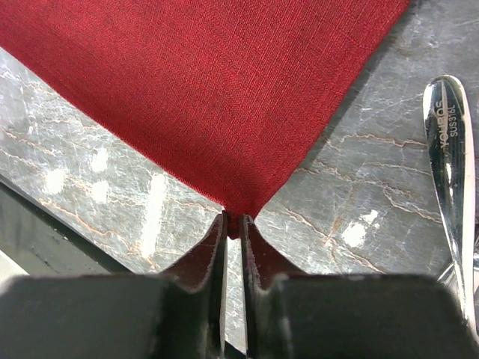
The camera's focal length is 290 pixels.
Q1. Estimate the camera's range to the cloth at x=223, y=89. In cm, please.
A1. 16.0

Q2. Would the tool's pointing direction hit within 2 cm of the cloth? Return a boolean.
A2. False

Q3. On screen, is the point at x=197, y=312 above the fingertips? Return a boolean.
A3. False

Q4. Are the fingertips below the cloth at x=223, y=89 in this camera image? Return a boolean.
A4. True

